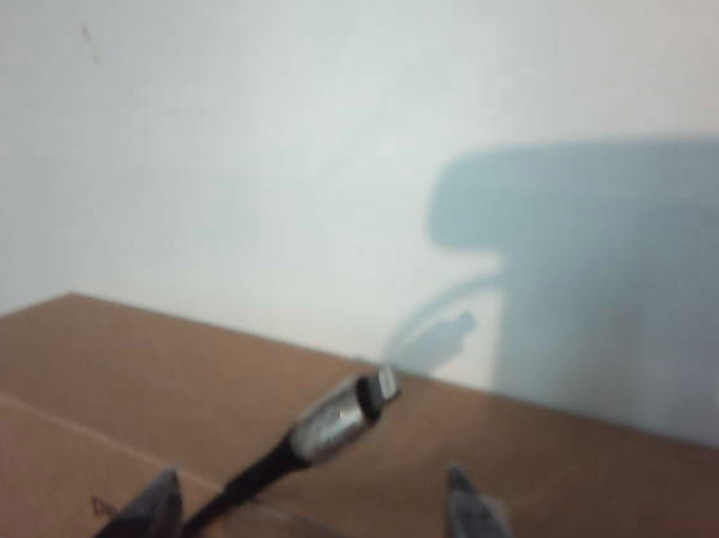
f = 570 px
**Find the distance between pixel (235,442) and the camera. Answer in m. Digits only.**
0.147

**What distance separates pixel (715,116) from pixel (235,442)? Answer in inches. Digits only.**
5.3

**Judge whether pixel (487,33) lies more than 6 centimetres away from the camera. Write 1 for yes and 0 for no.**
1

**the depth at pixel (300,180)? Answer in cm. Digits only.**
18.2

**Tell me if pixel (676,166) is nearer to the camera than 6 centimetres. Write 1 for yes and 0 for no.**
0

